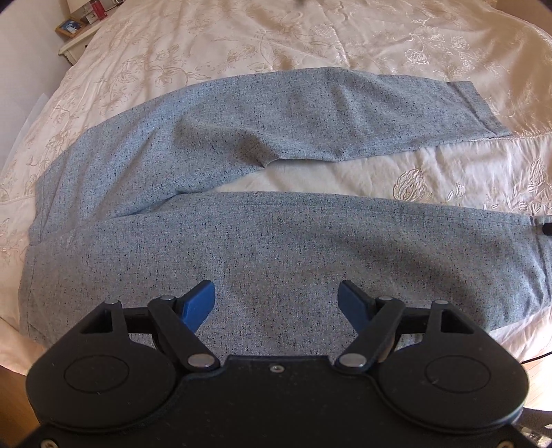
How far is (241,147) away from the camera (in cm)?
31.5

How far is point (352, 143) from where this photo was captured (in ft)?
1.02

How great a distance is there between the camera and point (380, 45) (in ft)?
1.29

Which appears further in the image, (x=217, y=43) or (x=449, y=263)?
(x=217, y=43)

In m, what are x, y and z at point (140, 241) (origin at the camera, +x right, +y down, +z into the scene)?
(-0.172, 0.019, 0.289)

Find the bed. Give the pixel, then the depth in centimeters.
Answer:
(380, 41), 39.8 centimeters

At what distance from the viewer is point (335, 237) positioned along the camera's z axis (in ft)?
0.89

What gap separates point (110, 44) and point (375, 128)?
888mm

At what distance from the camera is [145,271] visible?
278 mm

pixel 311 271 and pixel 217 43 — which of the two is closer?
pixel 311 271

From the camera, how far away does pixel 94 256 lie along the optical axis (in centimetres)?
28.3

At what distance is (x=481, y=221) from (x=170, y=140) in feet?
1.47

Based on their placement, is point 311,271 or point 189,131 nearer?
point 311,271

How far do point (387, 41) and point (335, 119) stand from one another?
0.28 metres

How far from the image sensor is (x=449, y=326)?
0.258 feet

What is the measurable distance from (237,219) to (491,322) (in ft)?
1.08

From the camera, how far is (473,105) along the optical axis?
1.062 feet

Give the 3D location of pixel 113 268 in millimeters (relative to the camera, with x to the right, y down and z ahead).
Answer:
(-213, 54, 281)

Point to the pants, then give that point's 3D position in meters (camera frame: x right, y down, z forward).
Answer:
[276, 241], at (-0.003, 0.016, 0.279)
